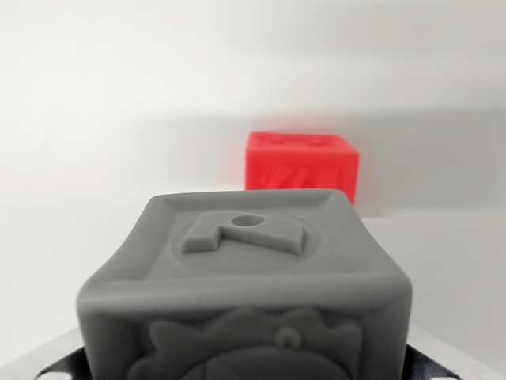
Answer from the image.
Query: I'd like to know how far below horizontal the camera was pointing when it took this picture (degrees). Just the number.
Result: 74
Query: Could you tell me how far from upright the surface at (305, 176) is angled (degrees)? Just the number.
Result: 87
